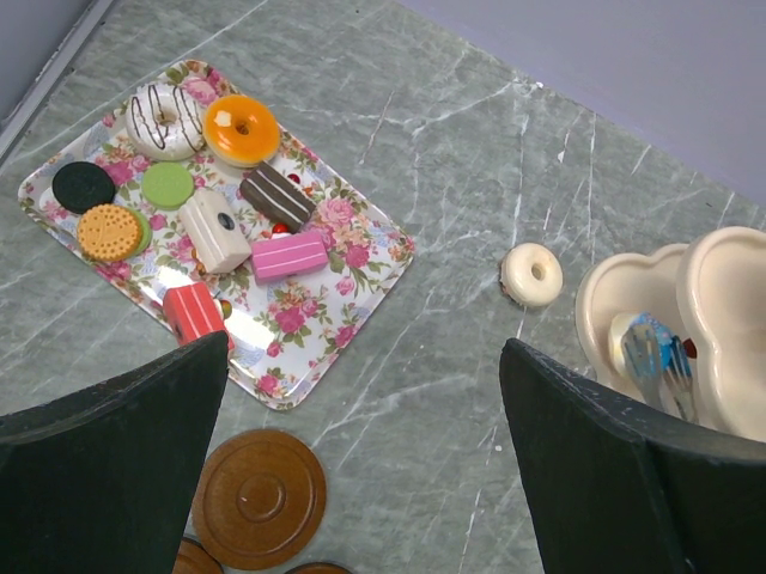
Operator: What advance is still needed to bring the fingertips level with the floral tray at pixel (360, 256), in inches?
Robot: 9.5in from the fingertips.
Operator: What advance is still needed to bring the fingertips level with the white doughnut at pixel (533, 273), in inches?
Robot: 10.0in from the fingertips.
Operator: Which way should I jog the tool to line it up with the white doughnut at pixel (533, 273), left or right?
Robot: That's right.
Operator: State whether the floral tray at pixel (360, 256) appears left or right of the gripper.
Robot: Going by the photo, left.
